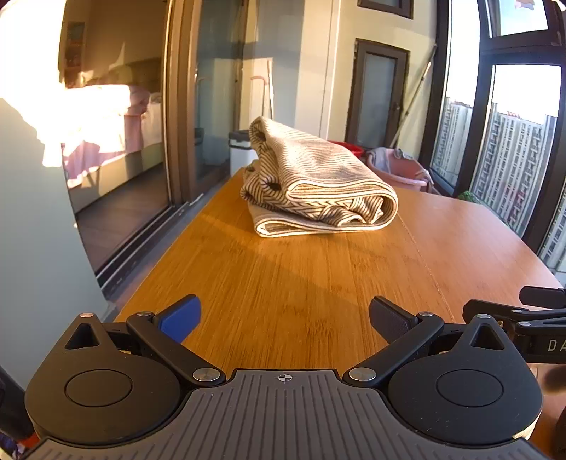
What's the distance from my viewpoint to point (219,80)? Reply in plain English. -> Point (219,80) is at a depth of 65.2 in.
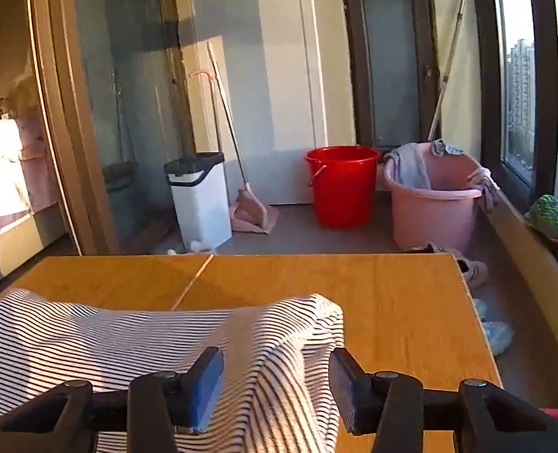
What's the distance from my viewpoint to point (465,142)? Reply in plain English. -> Point (465,142) is at a depth of 70.1 in.
